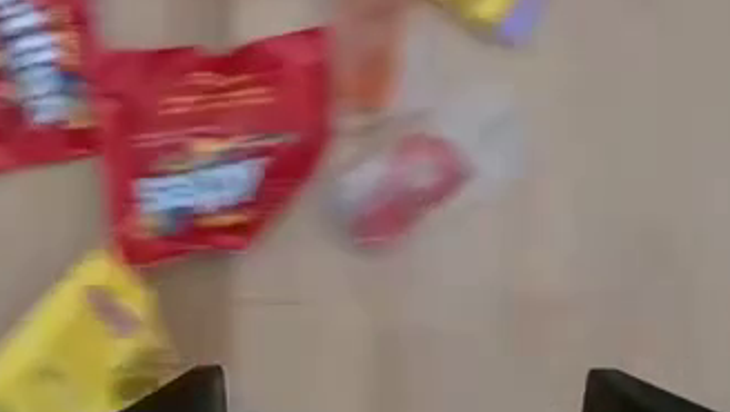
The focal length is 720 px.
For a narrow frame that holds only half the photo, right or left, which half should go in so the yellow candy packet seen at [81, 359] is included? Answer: Left.
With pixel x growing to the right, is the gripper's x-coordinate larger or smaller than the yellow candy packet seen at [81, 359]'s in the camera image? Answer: Larger.
